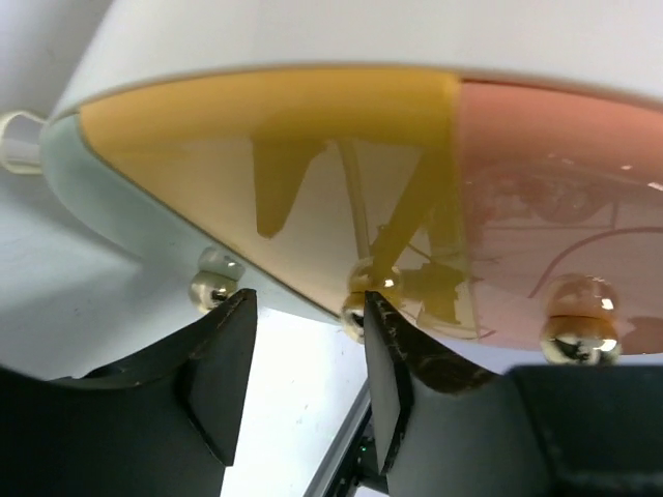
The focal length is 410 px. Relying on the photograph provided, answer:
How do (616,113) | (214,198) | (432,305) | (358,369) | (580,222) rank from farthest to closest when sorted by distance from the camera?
(358,369), (432,305), (214,198), (580,222), (616,113)

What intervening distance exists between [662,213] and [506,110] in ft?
0.131

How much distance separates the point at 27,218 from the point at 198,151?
0.401 feet

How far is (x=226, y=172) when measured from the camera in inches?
3.78

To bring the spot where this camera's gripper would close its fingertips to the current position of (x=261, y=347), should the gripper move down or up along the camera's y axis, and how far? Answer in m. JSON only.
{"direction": "down", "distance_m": 0.063}

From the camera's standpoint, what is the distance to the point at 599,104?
2.49 inches

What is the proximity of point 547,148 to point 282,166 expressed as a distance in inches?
2.00

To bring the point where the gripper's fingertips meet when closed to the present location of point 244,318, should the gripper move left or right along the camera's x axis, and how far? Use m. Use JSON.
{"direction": "left", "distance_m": 0.020}

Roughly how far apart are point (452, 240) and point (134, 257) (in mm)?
173

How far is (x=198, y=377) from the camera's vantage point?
0.083m

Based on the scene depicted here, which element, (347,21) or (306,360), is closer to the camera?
(347,21)

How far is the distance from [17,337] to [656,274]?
0.224 m

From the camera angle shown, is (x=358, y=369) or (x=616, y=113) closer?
(x=616, y=113)

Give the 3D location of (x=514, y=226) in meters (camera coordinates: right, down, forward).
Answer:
(0.043, -0.006, 0.092)

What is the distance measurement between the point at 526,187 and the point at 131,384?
77 millimetres

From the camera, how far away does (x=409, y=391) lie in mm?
70

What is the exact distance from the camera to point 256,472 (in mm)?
356

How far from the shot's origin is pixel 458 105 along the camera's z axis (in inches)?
2.60

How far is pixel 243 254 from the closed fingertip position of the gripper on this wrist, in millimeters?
29

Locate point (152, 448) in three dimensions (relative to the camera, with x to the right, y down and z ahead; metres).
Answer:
(-0.028, 0.032, 0.065)

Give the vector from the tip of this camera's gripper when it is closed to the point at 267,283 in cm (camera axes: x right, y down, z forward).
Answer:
(-2.0, -0.3, 3.3)

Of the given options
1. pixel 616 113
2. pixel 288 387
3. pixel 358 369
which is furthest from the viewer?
pixel 358 369

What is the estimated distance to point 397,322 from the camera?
0.354 feet

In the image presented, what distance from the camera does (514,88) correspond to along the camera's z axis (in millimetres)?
64

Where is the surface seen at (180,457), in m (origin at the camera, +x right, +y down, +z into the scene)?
(-0.027, 0.038, 0.076)

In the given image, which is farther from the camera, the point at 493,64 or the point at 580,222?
the point at 580,222

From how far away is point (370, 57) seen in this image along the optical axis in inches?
2.72
